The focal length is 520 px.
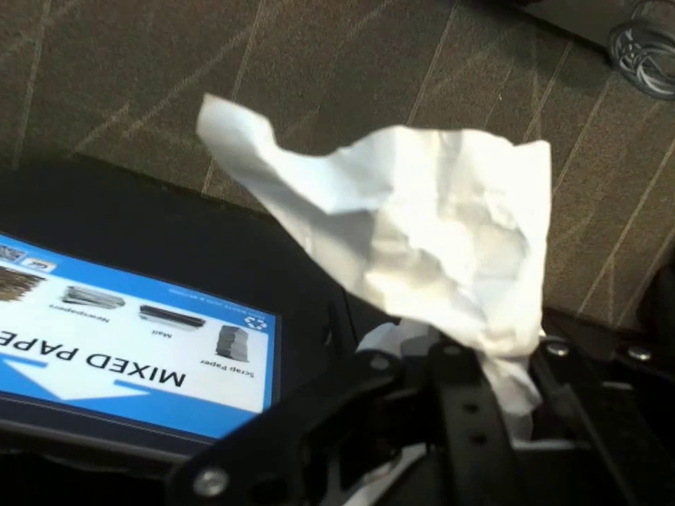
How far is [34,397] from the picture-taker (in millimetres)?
341

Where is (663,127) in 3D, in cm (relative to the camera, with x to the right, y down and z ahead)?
(64.8, -25.0, 98.9)

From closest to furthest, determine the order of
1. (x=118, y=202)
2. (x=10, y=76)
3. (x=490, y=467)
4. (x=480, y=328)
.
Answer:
(x=490, y=467) → (x=480, y=328) → (x=118, y=202) → (x=10, y=76)

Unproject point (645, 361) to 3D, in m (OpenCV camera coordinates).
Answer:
(0.074, 0.026, 0.119)

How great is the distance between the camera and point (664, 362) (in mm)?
117

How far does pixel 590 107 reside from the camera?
96.2cm

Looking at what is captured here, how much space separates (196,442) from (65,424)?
0.262 ft

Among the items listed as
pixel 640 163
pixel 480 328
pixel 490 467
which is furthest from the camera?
pixel 640 163

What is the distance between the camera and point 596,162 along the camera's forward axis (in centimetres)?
100.1

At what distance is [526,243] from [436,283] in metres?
0.026

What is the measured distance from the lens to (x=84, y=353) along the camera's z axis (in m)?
0.396

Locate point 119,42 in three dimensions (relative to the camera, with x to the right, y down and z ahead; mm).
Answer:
(-350, -339, 857)

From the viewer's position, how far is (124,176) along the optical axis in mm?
842

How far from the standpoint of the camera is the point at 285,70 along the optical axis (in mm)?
892

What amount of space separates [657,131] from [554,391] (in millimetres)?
1089

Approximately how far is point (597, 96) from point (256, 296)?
0.773 meters

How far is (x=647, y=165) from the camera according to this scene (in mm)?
1014

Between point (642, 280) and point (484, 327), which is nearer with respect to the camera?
point (484, 327)

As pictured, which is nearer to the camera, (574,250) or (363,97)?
(363,97)

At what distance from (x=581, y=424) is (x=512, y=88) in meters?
0.945

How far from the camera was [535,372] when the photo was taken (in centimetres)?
13.1

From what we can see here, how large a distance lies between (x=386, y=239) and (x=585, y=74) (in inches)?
38.75

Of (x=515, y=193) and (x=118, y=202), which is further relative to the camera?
(x=118, y=202)
